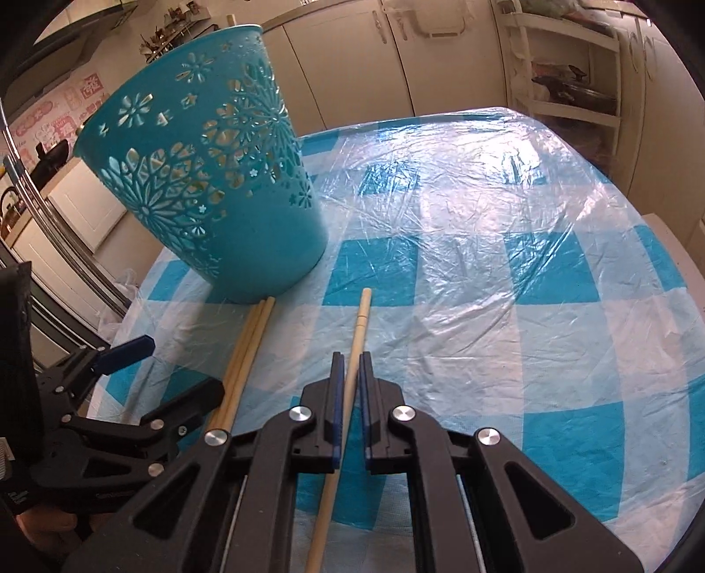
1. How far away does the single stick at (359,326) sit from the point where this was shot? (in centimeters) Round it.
About 14 cm from the camera.
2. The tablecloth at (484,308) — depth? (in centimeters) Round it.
Close to 13 cm.
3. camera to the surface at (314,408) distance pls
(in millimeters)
About 84 mm.
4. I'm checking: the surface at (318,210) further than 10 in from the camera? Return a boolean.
false
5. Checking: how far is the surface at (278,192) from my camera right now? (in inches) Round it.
I'd say 5 in.
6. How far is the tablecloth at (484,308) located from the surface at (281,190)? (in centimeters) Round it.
approx 13 cm
